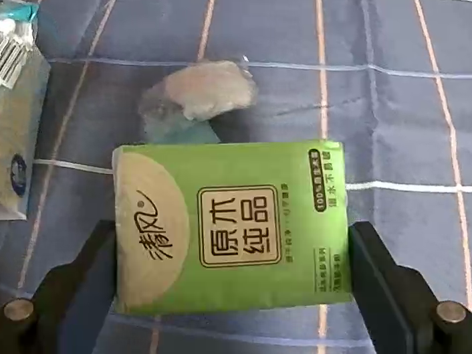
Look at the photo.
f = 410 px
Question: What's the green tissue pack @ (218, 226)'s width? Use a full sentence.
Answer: Edge to edge, the green tissue pack @ (218, 226) spans 6.5 cm.

